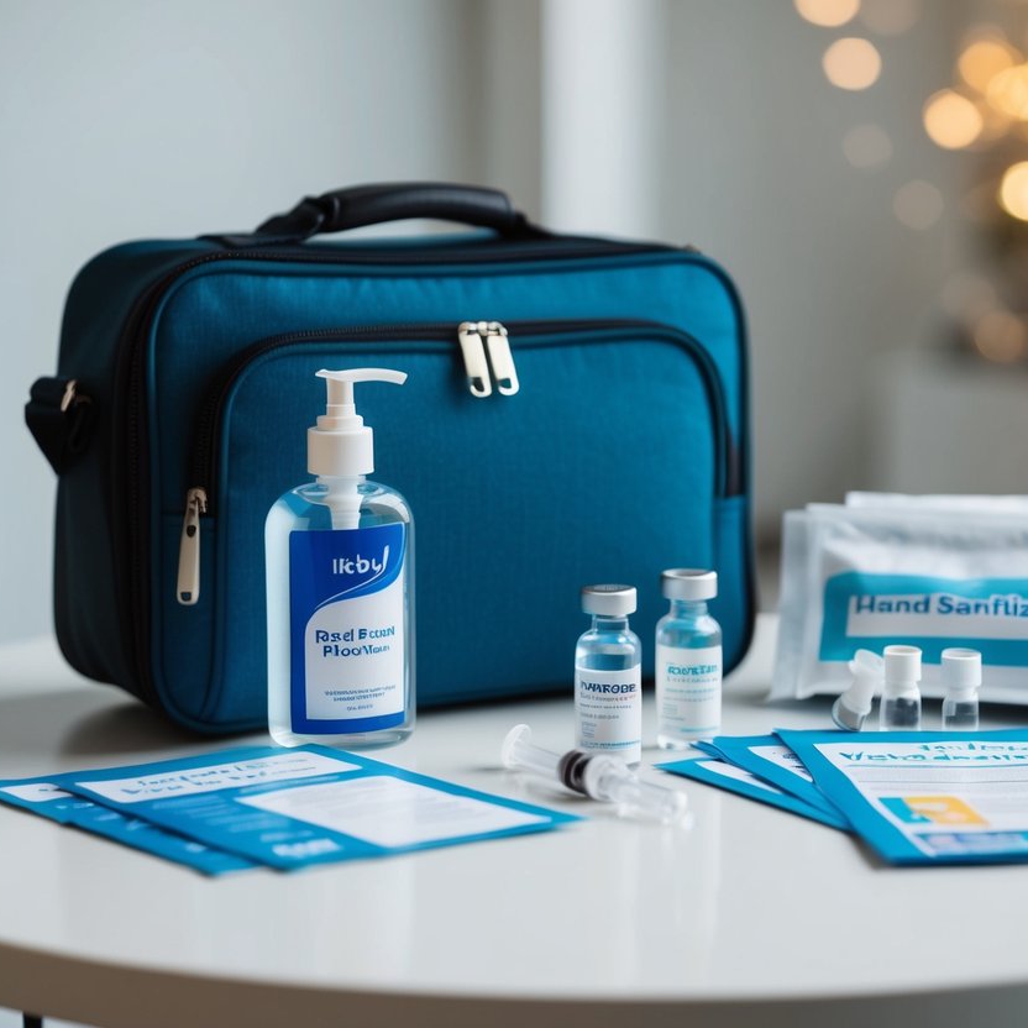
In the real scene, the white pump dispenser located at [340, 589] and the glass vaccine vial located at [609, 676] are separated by 0.117 m, point to point.
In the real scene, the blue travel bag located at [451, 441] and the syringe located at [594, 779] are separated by 0.201 m, point to point.
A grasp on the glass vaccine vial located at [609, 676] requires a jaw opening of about 0.027 m.
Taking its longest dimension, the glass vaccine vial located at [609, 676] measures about 0.070 m.
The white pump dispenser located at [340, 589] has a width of 0.060 m.
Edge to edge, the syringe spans 0.017 m.
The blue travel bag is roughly 0.310 m across.
